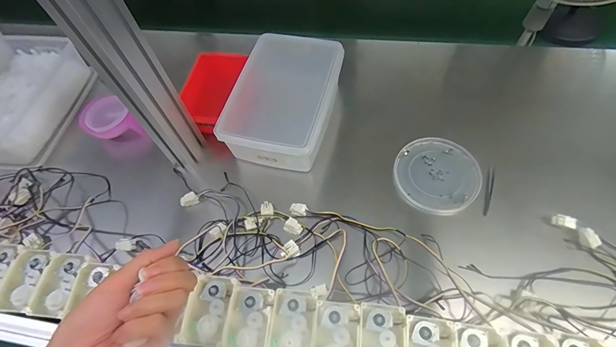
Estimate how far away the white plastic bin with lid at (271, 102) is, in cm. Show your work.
Edges: (297, 36), (260, 164)
Actual size ≈ 27.8 cm
Size in the image = √((297 - 260)² + (164 - 36)²) = 133 px
Focal length ≈ 320 px
Depth = focal length × actual size / size in the image = 320 × 27.8 / 133 = 66.9 cm
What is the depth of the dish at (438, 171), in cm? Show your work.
Edges: (393, 176), (482, 176)
Actual size ≈ 17.6 cm
Size in the image = 482 - 393 = 89 px
Depth = focal length × actual size / size in the image = 320 × 17.6 / 89 = 63.3 cm
